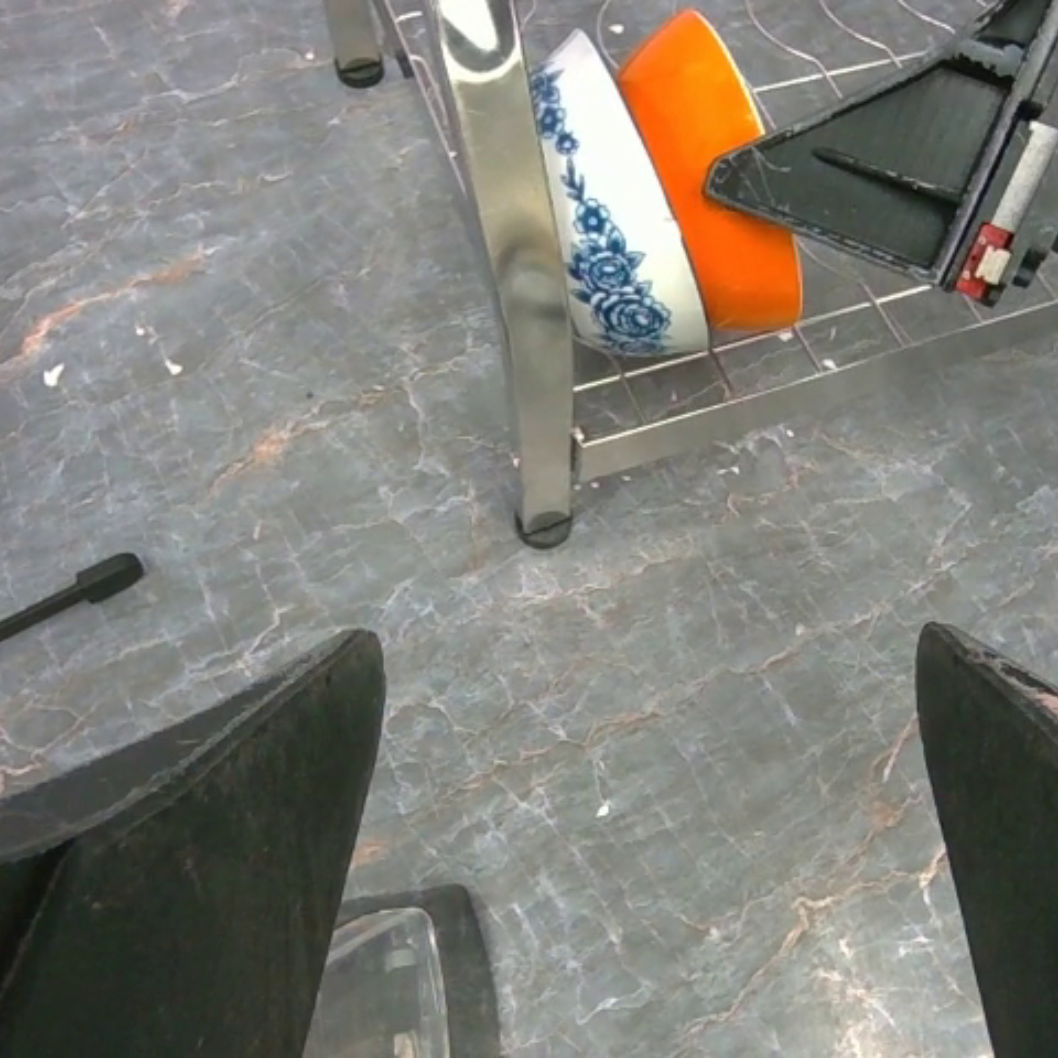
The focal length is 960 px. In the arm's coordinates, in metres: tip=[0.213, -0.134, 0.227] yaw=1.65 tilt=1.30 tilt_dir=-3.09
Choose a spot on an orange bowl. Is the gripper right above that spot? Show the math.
Orange bowl: pixel (679, 78)
Spot straight below the gripper: (588, 824)
Gap right in the image ≈ 0.018 m
Gap up in the image ≈ 0.212 m
Image right, in the arm's axes = (cos(yaw), sin(yaw)) = (cos(1.65), sin(1.65)) = (-0.079, 0.997)
Image up, in the arm's axes = (-sin(yaw), cos(yaw)) = (-0.997, -0.079)
Move = gap right × image right + gap up × image up = 0.018 × (-0.079, 0.997) + 0.212 × (-0.997, -0.079) = (-0.213, 0.001) m
New position = tip + move = (0.213, -0.134) + (-0.213, 0.001) = (0.000, -0.133) m
Distance to move = √((-0.213)² + 0.001²) = 0.213 m
Lined up (within 0.02 m)? 0.213 ≥ 0.02, so no
